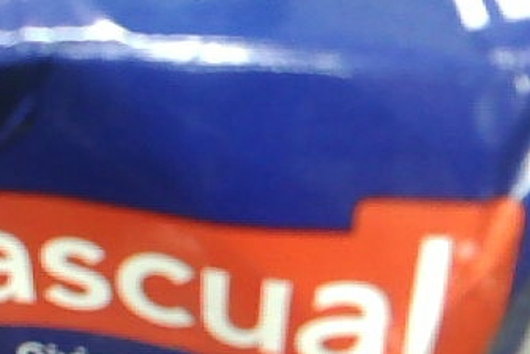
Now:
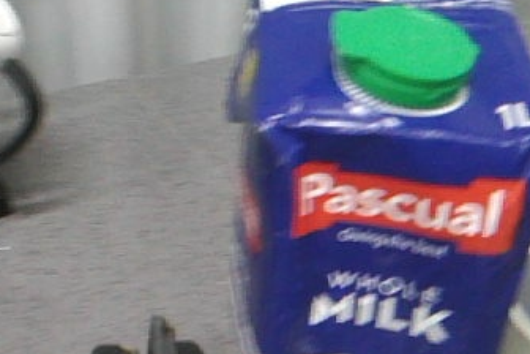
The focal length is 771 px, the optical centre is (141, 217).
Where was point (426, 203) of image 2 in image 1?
moved
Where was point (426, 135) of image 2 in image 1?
moved
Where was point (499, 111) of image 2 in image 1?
moved
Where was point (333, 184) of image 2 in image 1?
moved
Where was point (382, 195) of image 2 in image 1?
moved
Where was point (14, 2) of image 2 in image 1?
out of view
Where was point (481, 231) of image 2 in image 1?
moved
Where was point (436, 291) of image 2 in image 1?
moved
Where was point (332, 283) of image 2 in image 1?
moved
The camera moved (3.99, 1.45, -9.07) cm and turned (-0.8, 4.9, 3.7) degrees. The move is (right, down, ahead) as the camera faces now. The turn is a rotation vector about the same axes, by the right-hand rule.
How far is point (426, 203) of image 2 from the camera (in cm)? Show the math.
In image 1: it moved, so can't triangulate
Depth by eye ≈ 18.7 cm
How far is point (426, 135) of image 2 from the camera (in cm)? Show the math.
In image 1: it moved, so can't triangulate
Depth by eye ≈ 18.0 cm
